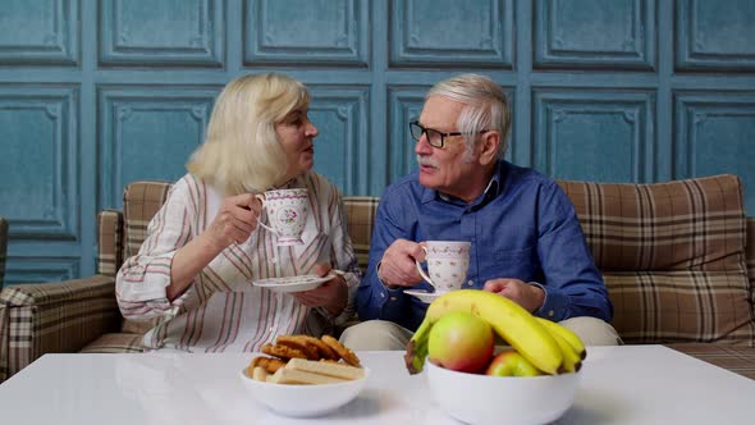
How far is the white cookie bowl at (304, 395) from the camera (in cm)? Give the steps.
Edge pixels: (241, 380), (368, 378)
True span: about 16.0 cm
Span in the image = sqrt((368 - 241)^2 + (380 - 378)^2) = 127 px
Focal length: about 790 px
Distance from the camera = focal length * true span / span in the image = 790 * 16.0 / 127 = 99.5 cm
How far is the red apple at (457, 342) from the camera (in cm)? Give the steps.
Edge pixels: (427, 342), (495, 342)
True span: about 8.0 cm
Span in the image = 495 - 427 = 68 px
Distance from the camera = focal length * true span / span in the image = 790 * 8.0 / 68 = 92.9 cm
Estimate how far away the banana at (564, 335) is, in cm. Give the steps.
Edge pixels: (541, 318), (584, 359)
True span: about 7.3 cm
Span in the image = sqrt((584 - 541)^2 + (359 - 318)^2) = 59 px
Distance from the camera = focal length * true span / span in the image = 790 * 7.3 / 59 = 97.7 cm
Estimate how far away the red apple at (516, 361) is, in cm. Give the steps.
Edge pixels: (485, 372), (541, 373)
True span: about 6.5 cm
Span in the image = sqrt((541 - 485)^2 + (373 - 372)^2) = 56 px
Distance from the camera = focal length * true span / span in the image = 790 * 6.5 / 56 = 91.7 cm
